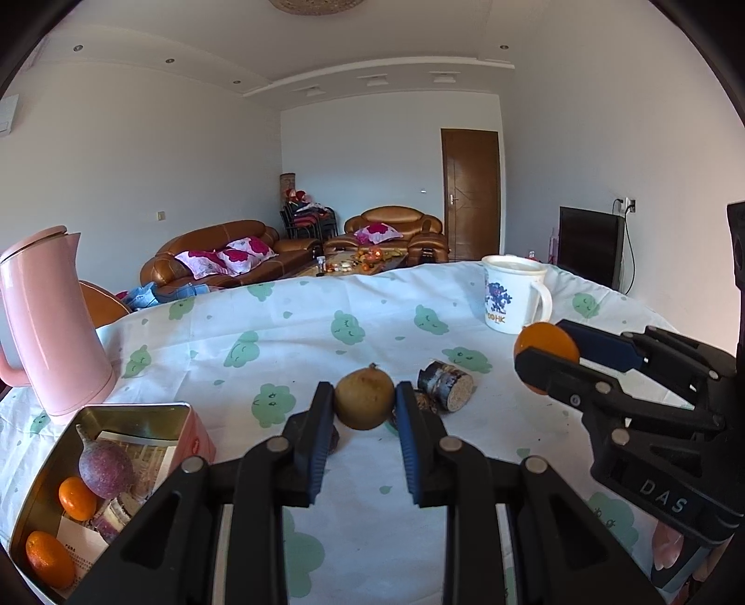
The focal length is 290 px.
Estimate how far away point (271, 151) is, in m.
3.79
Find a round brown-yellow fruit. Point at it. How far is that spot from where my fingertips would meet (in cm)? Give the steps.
Where the fingertips would meet: at (364, 392), depth ~ 13.1 cm
Round brown-yellow fruit: at (363, 395), depth ~ 10.7 cm
Forward = object depth - fingertip depth = 10.7 - 13.1 = -2.4 cm
Right of the fingertips ~ 0.0 cm
Down from the fingertips ~ -0.5 cm
Total distance = sqrt(forward**2 + right**2 + down**2) = sqrt((-2.4)**2 + 0.0**2 + (-0.5)**2) = 2.5 cm
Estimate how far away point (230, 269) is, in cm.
234.0
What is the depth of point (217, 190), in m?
2.88
